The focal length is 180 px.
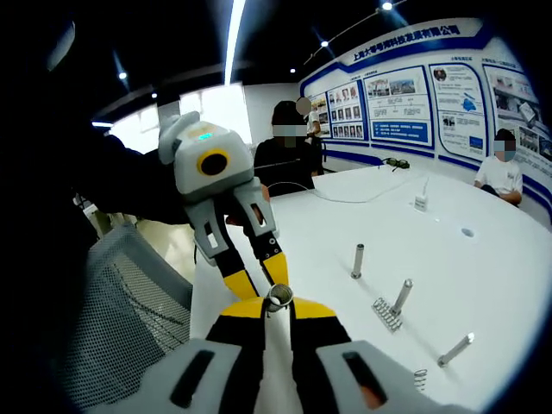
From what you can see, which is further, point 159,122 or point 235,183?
point 159,122

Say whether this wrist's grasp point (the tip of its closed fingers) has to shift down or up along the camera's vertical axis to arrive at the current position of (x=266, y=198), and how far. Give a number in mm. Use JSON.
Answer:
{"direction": "up", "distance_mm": 76}

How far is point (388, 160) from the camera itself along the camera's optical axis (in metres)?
0.932

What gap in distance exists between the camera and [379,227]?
368 mm

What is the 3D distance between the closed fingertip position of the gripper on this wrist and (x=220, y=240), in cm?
7.4

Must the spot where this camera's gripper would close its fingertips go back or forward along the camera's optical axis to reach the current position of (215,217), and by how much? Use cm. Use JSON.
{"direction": "forward", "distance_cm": 4.0}

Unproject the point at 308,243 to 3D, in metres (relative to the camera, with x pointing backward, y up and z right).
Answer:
(-0.362, -0.061, 0.060)

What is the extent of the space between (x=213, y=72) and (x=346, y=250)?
180.46 inches

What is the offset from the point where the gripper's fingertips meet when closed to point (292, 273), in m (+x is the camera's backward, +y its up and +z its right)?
(-0.162, -0.038, 0.019)

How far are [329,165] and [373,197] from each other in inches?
149.68

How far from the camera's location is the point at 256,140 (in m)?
4.494

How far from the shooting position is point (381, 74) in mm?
1703

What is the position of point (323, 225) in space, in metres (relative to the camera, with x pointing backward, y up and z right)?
(-0.420, -0.029, 0.106)

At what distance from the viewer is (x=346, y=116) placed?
287.6 cm

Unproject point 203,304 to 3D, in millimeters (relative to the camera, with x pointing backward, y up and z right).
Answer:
(-241, -142, -118)

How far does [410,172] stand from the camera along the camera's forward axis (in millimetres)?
758

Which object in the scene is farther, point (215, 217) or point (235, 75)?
point (235, 75)

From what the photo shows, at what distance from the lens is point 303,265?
0.303 metres

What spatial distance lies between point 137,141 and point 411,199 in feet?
17.840

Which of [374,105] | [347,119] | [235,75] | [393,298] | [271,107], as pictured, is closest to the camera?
[393,298]

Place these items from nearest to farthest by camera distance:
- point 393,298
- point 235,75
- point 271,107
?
point 393,298
point 235,75
point 271,107

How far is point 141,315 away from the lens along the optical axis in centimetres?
16.8

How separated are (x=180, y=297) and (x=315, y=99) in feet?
15.001

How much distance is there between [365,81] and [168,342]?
3.325 metres

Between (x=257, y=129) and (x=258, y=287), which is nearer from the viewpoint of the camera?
(x=258, y=287)

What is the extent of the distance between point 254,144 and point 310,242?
15.096ft

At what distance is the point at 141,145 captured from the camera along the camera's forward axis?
11.555 feet
